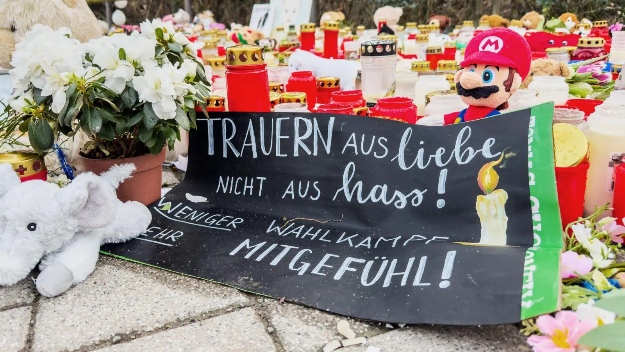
<question>will need to grip the red lantern candle at (247, 79), how wide is it
Answer in meters. Just the number.</question>
<answer>0.066</answer>
<question>Which is nearer in depth, the mario plush toy at (490, 73) or the red lantern candle at (247, 79)?</question>
<answer>mario plush toy</answer>
<question>How far from the camera would you say the red mario cap at (499, 50) is in meters? Just the number.</question>
<answer>0.847</answer>
<question>What's the end-to-end length of the terracotta flower pot at (139, 180) in meters? Just the number.</question>
<answer>0.123</answer>
